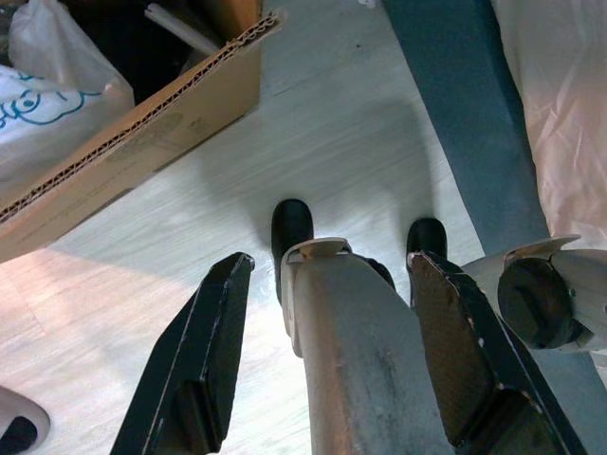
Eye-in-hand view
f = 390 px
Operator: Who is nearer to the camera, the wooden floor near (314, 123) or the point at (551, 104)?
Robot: The point at (551, 104)
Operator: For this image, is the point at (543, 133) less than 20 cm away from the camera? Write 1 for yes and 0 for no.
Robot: 0
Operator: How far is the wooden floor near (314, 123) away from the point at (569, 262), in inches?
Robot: Roughly 16.6 in
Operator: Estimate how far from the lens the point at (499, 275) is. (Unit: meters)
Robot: Roughly 0.357 m
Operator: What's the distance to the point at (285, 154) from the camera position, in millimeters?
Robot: Roughly 615 mm
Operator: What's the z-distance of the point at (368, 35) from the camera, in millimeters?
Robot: Roughly 625 mm
